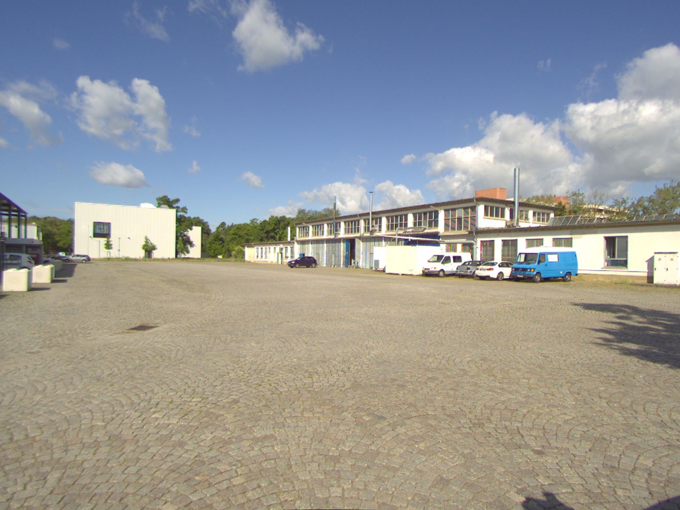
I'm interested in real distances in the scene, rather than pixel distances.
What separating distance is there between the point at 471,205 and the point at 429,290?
1010 inches

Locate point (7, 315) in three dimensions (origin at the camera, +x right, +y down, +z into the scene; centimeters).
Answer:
(-810, 142, 999)

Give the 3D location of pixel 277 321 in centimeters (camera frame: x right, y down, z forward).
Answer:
(-145, 147, 964)

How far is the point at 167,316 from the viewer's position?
11194mm

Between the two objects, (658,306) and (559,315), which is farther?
(658,306)

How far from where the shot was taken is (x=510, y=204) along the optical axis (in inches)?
1738

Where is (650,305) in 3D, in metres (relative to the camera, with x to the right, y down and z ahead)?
(12.03, 1.89, 16.51)

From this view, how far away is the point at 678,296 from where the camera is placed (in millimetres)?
20015

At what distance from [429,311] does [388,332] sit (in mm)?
3657

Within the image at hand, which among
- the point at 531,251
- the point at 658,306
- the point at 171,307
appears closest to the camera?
the point at 171,307

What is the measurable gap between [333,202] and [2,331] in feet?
183

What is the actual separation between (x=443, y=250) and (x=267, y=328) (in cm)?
3014

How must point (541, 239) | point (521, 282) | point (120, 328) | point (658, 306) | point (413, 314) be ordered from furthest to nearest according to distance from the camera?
point (541, 239) > point (521, 282) > point (658, 306) > point (413, 314) > point (120, 328)

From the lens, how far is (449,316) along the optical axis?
11.5 meters

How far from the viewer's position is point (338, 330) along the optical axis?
8.53 meters

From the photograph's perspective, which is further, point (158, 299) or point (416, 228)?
point (416, 228)

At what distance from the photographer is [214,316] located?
10.7 m

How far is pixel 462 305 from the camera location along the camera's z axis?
14.2 metres

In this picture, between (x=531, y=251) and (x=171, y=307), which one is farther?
(x=531, y=251)

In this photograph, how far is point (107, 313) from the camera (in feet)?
36.1

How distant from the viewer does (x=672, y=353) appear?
7.63m

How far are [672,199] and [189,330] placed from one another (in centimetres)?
8210

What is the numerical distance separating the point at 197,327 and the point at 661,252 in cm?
3088
